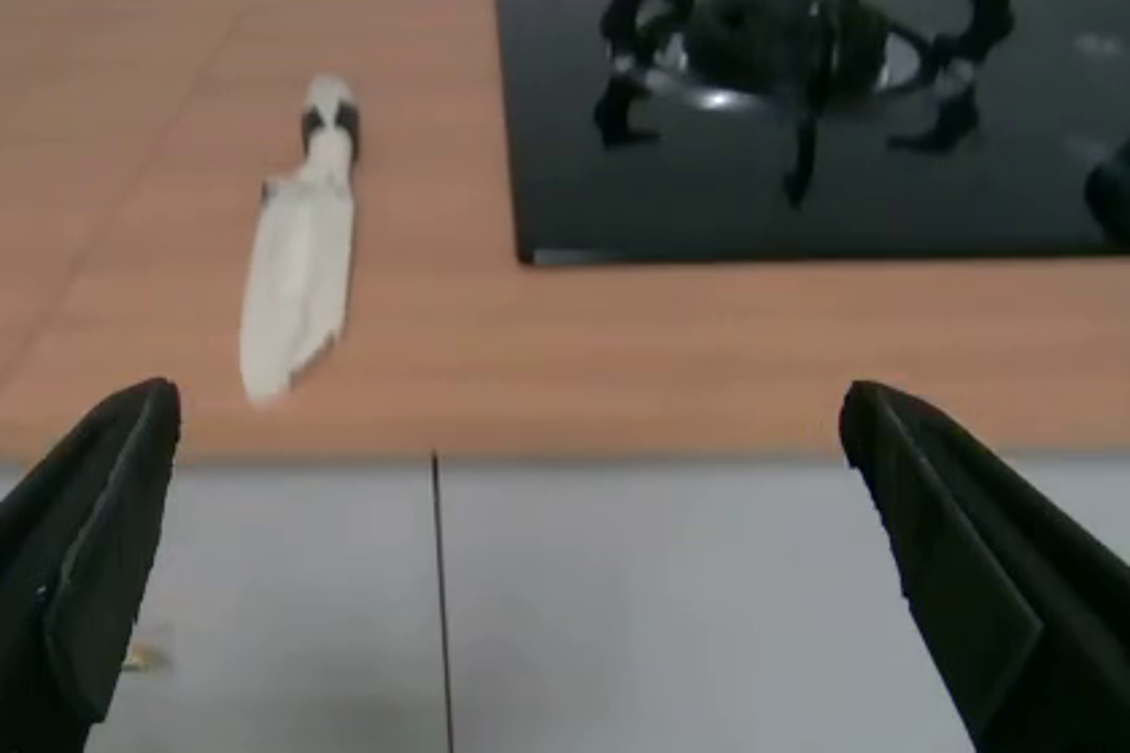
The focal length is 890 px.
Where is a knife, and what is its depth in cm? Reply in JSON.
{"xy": [300, 246], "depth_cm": 34.4}
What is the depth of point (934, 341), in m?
0.331
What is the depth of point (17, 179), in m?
0.426
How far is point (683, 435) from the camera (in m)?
0.311
